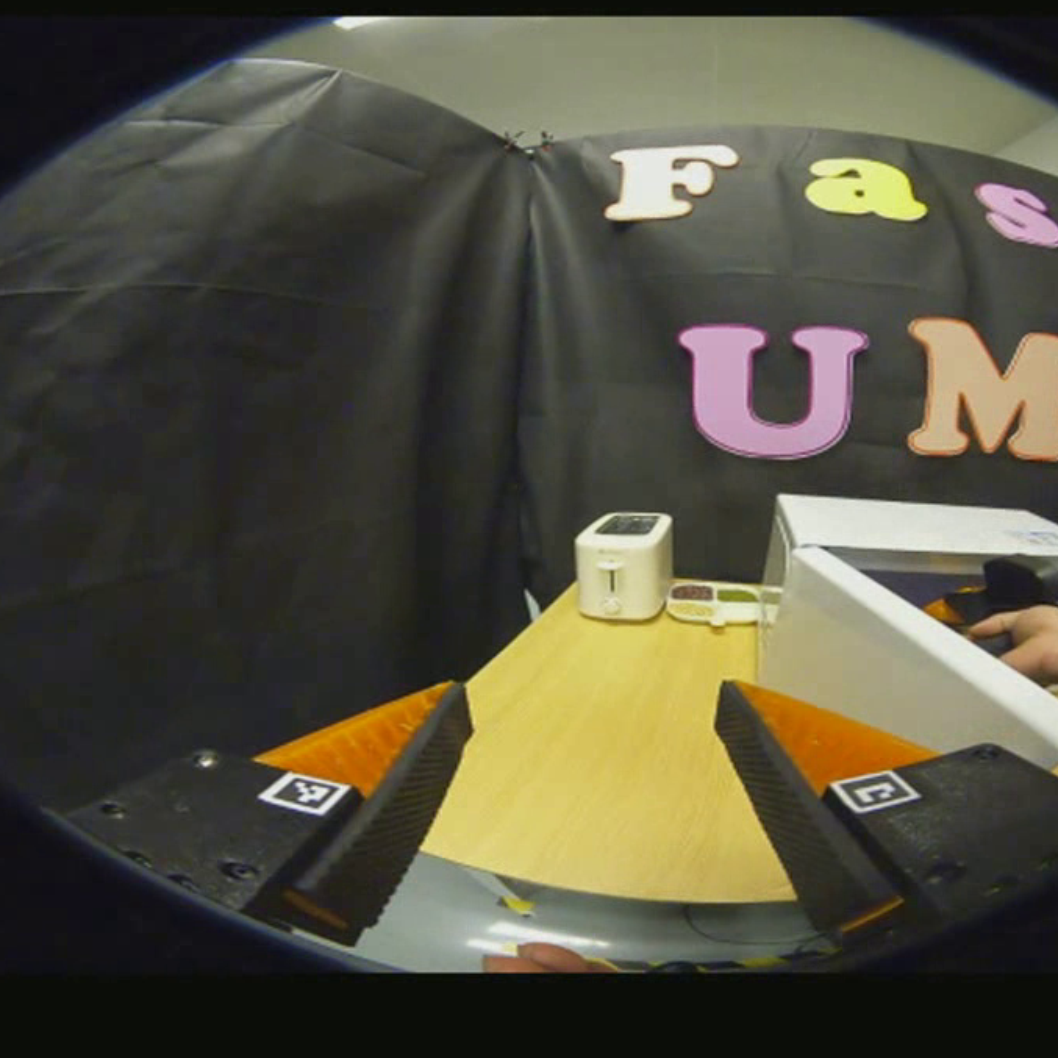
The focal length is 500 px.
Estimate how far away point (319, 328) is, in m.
0.56
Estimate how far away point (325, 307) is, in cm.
56.1
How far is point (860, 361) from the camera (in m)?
0.74
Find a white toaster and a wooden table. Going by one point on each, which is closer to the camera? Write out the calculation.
White toaster: at (624, 564), depth ≈ 72.0 cm
Wooden table: at (593, 746), depth ≈ 47.7 cm
Comparison: 47.7 < 72.0
Closer: wooden table
